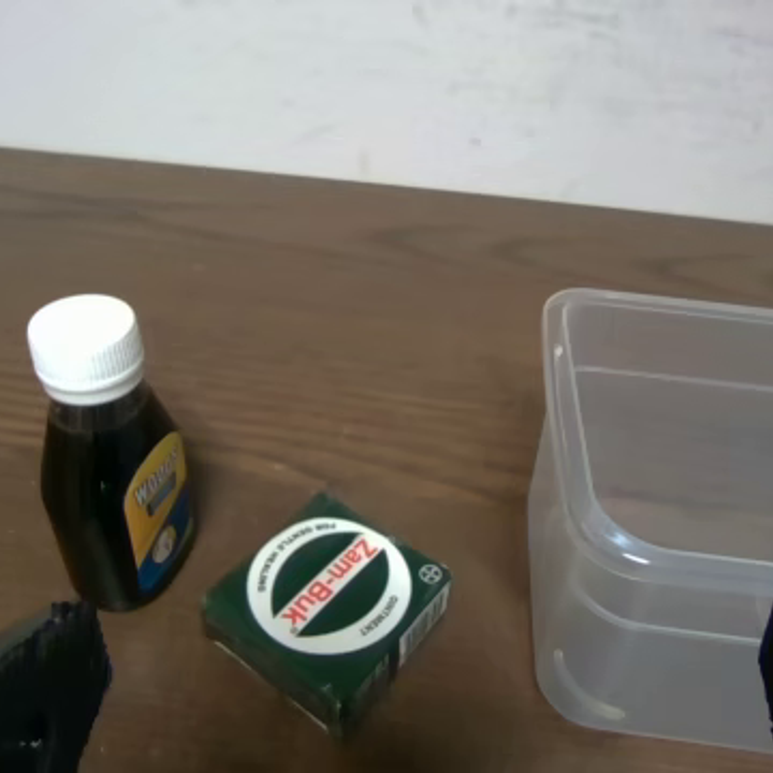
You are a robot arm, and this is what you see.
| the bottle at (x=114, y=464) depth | 21.5 cm. |
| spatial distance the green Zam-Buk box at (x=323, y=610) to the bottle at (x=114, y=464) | 8.2 cm. |
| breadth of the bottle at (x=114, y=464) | 4.4 cm. |
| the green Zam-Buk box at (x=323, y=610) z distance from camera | 23.1 cm. |
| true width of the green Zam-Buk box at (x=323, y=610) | 6.2 cm. |
